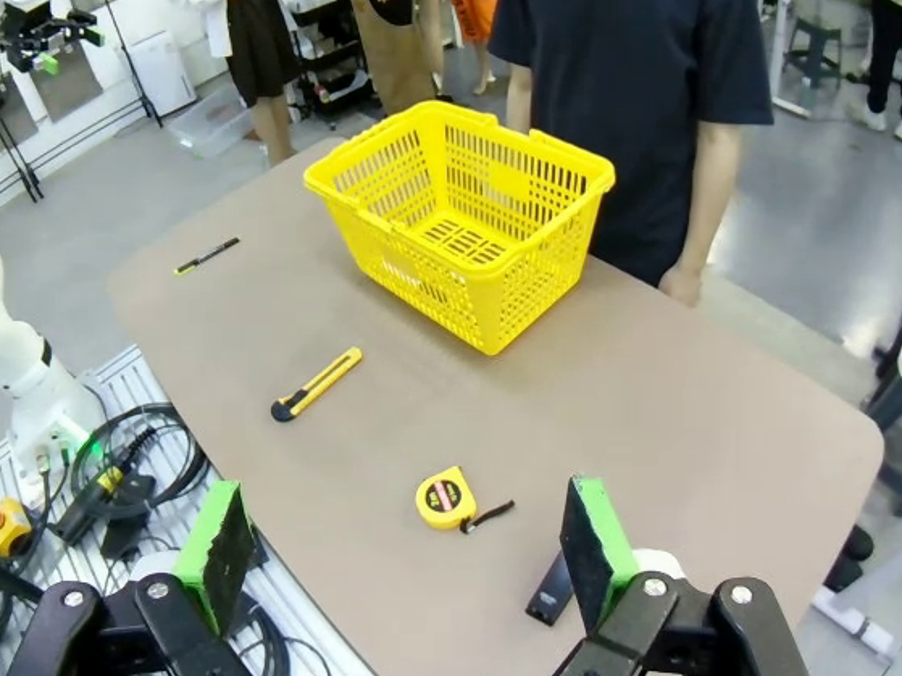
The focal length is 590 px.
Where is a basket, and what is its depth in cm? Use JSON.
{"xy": [459, 218], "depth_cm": 93.8}
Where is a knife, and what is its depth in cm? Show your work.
Position in the image: (315, 384)
Edge pixels: (273, 418), (362, 354)
Apparent size = sqrt((362 - 273)^2 + (418 - 354)^2) = 110 px
Actual size: about 14.5 cm
Distance = focal length * actual size / apparent size = 590 * 14.5 / 110 = 77.8 cm
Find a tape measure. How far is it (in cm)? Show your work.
Position in the image: (449, 497)
Edge pixels: (433, 476), (458, 529)
Apparent size = sqrt((458 - 433)^2 + (529 - 476)^2) = 59 px
Actual size: about 6.3 cm
Distance = focal length * actual size / apparent size = 590 * 6.3 / 59 = 63.0 cm
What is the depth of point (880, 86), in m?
2.29
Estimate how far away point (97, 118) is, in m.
3.89
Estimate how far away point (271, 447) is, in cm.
71.1
